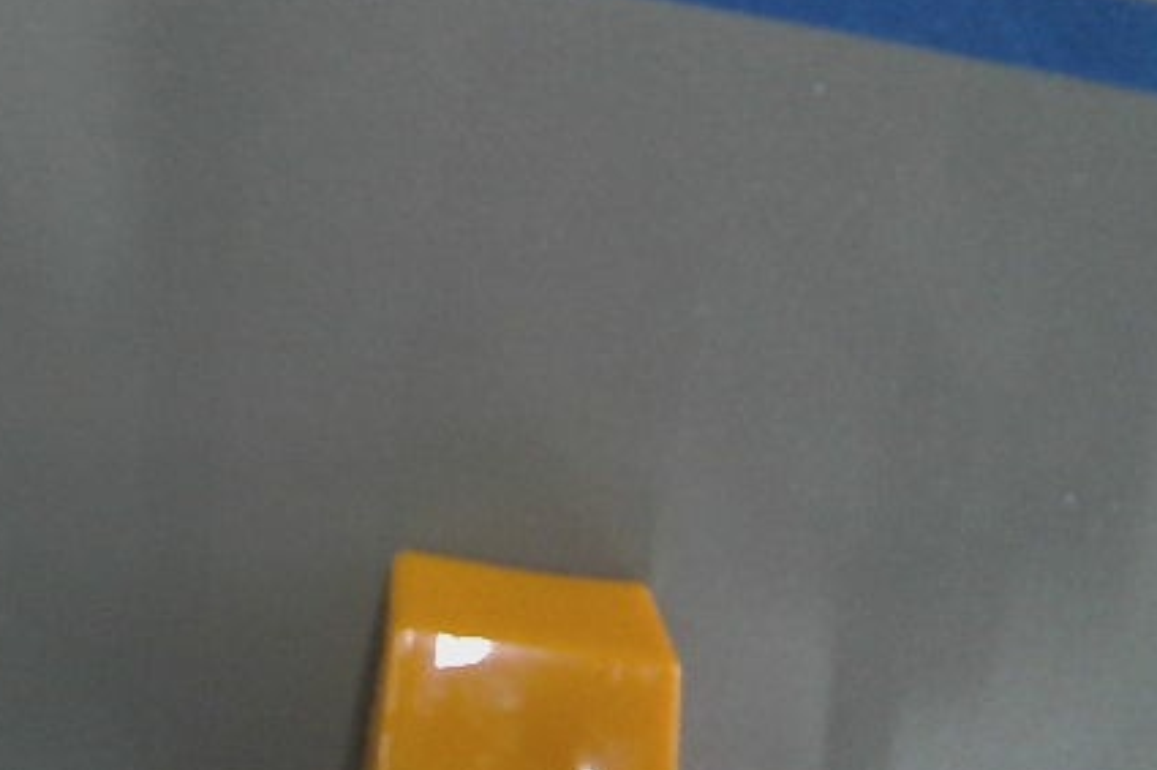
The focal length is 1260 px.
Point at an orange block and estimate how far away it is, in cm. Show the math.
Location: (524, 735)
Edge pixels: (375, 724), (679, 740)
Size in the image = √((679 - 375)² + (740 - 724)²) = 304 px
Physical size ≈ 3.2 cm
Depth = focal length · physical size / size in the image = 1260 · 3.2 / 304 = 13.3 cm
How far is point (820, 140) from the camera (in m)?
0.142
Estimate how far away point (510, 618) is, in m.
0.138
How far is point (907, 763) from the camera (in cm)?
15.6
